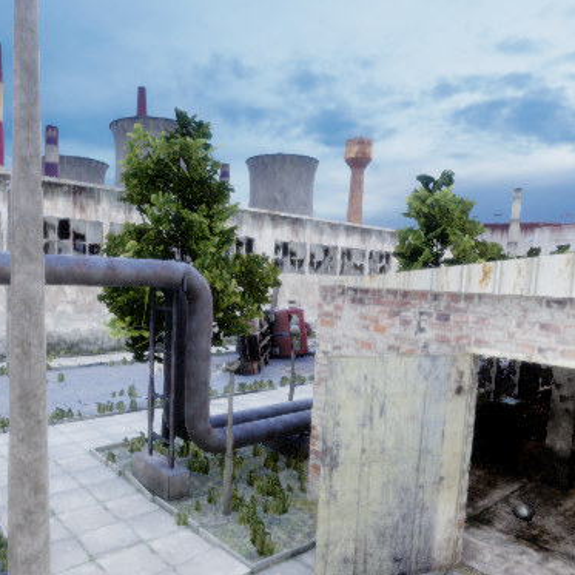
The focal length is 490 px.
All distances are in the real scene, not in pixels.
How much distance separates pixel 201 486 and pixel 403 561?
5.16m

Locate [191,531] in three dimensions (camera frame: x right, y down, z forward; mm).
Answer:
(-1934, 4903, 9360)

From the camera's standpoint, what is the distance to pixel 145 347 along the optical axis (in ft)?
41.6

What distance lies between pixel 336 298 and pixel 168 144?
571 centimetres

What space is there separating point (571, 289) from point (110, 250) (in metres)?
10.2

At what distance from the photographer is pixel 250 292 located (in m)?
13.2

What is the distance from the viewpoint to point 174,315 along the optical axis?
10847 mm

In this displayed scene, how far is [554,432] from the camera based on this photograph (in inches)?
509

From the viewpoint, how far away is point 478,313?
872 cm

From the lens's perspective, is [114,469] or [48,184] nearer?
[114,469]

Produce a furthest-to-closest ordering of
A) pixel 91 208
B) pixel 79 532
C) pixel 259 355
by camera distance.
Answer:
pixel 91 208 > pixel 259 355 > pixel 79 532

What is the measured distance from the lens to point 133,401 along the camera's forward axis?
17.5 m

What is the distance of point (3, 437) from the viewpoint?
1369 cm

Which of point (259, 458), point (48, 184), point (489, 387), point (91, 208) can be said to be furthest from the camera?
point (91, 208)

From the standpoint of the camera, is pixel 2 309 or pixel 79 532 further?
pixel 2 309

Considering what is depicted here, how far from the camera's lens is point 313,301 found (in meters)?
42.9

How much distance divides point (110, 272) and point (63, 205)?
68.0ft

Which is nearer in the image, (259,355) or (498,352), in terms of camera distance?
(498,352)

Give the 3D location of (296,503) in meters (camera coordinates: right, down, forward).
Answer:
(0.18, 4.97, 11.01)

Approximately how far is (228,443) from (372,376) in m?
3.90

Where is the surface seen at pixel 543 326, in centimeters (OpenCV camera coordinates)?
(386, 64, 803)

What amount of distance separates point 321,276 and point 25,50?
38486 mm

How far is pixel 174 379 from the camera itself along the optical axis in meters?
10.9
